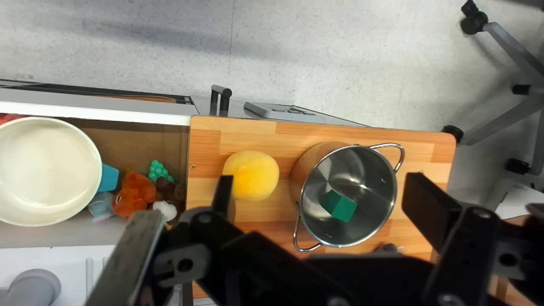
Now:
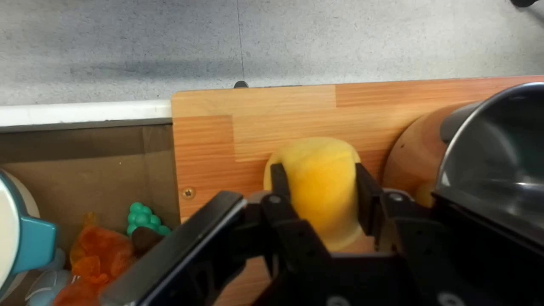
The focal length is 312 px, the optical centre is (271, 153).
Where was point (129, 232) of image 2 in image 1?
[150, 176]
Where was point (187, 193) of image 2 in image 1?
[193, 166]
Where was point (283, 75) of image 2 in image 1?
[263, 58]
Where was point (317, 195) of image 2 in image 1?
[253, 180]
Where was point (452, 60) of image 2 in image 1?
[402, 68]
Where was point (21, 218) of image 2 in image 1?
[102, 165]
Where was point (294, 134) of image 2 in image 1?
[251, 144]
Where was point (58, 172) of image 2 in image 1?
[111, 136]
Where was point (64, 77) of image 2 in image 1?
[76, 28]
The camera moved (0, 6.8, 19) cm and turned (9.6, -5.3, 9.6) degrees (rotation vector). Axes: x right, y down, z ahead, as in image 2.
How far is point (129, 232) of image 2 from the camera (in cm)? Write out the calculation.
Same point in image 1: (150, 176)
Lens distortion: small
Corrected for the turn = (150, 176) rotated by (-9.6, 5.3, -9.6) degrees = (189, 246)
Parallax in x = 189 − 129 = 60 px
Pixels from centre = 189 − 271 = -82 px
Depth = (focal length × move right − pixels from centre × move ahead) ÷ parallax = (312 × 0 − (-82) × 19) ÷ 60 = (0 − (-1558)) ÷ 60 = 1558 ÷ 60 = 26.0 cm
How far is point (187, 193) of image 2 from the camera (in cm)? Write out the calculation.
Same point in image 1: (193, 166)
Lens distortion: small
Corrected for the turn = (193, 166) rotated by (-9.6, 5.3, -9.6) degrees = (229, 229)
Parallax in x = 229 − 187 = 42 px
Pixels from centre = 229 − 271 = -42 px
Depth = (focal length × move right − pixels from centre × move ahead) ÷ parallax = (312 × 0 − (-42) × 19) ÷ 42 = (0 − (-798)) ÷ 42 = 798 ÷ 42 = 19.0 cm
